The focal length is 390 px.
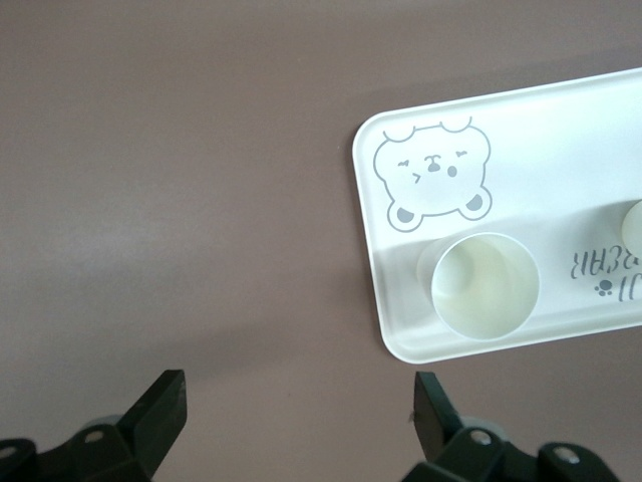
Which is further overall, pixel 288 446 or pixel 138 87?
pixel 288 446

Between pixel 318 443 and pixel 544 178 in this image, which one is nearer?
pixel 544 178

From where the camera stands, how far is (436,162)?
0.339 metres

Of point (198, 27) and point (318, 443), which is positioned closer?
point (198, 27)

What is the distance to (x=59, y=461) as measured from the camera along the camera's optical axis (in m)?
0.102

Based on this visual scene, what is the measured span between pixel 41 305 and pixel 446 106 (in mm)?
402

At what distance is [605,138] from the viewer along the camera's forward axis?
338mm

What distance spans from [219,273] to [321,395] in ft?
0.481

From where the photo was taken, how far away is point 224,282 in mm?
351

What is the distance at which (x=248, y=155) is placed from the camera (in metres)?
0.340

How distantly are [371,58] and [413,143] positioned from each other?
3.18 inches

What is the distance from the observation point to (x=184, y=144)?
1.113 feet

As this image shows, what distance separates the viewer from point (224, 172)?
0.342 metres

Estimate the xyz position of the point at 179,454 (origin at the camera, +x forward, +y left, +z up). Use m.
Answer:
(0.366, 0.138, -0.198)

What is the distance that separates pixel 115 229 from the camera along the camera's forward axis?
0.346m

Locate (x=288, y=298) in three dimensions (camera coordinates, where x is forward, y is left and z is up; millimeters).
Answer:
(352, 32, -48)

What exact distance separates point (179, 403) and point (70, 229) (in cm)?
27.4

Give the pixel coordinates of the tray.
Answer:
(562,141)
